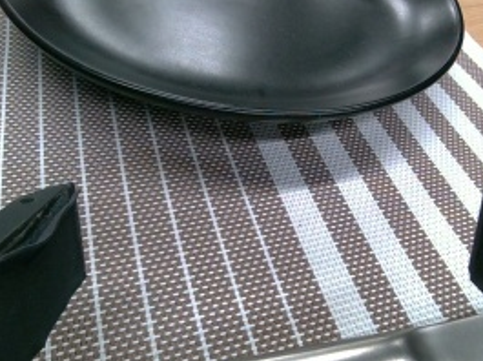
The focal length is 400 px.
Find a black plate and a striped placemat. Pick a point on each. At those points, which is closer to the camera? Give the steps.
Black plate: at (252, 37), depth ≈ 18.8 cm
Striped placemat: at (276, 234), depth ≈ 12.9 cm
Depths: 12.9 < 18.8
Closer to the camera: striped placemat
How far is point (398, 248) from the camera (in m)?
0.132
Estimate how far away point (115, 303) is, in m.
0.109
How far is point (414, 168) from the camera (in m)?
0.156
